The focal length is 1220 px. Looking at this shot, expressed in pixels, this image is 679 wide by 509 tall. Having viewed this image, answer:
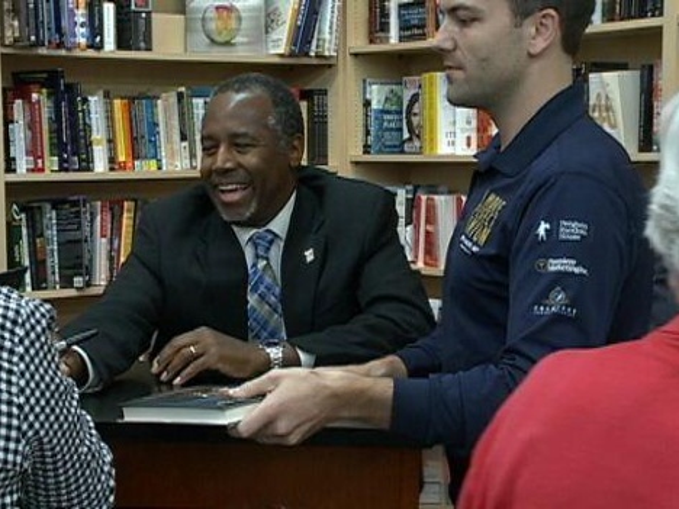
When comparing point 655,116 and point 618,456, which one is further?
point 655,116

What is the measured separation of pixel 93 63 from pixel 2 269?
86 centimetres

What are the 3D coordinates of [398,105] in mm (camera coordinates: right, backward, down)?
(214, -4448, -545)

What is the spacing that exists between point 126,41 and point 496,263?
2568 mm

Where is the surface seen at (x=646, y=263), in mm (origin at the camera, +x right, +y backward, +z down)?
(430, -1721, 12)

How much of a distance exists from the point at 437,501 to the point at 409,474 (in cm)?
25

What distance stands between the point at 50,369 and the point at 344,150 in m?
3.19

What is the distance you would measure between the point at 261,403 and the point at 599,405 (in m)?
0.71

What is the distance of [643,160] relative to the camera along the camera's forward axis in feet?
11.8

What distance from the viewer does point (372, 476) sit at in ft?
5.90

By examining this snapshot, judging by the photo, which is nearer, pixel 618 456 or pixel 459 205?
pixel 618 456

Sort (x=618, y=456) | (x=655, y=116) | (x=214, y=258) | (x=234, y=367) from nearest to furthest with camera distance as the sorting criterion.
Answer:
1. (x=618, y=456)
2. (x=234, y=367)
3. (x=214, y=258)
4. (x=655, y=116)

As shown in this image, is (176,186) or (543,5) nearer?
(543,5)

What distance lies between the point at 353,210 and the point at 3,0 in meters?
1.68

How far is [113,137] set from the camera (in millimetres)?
4030

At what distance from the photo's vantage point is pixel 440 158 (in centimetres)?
422

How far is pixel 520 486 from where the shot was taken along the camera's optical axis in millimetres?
1037

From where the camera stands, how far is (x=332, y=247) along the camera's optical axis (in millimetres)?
2538

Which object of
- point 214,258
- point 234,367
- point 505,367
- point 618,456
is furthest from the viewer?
point 214,258

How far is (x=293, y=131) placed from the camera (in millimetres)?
2594

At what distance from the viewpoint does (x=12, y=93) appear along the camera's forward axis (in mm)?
3782

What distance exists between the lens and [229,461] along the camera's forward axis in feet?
5.95

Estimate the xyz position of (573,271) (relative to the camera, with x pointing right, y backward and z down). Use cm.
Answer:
(30, -160, 2)
